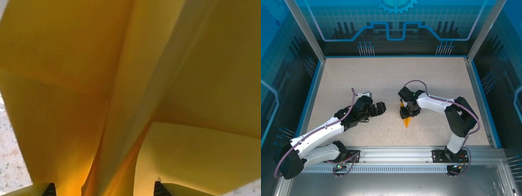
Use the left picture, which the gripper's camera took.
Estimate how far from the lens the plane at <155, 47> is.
about 84 mm
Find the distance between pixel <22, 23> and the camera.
about 89 mm
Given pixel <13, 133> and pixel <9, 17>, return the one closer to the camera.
pixel <9, 17>
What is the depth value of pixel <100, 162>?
about 100 mm
